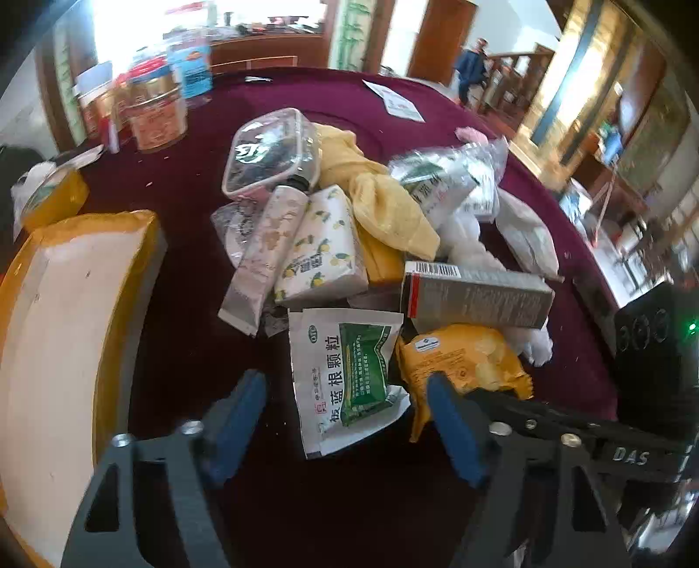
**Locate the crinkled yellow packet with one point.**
(463, 358)

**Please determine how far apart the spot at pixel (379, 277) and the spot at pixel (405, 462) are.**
0.112 m

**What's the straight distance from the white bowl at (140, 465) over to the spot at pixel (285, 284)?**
no white bowl in view

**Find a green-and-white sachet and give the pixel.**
(350, 380)

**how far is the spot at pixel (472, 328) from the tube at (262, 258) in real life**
0.131 m

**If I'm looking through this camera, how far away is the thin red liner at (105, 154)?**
no thin red liner in view

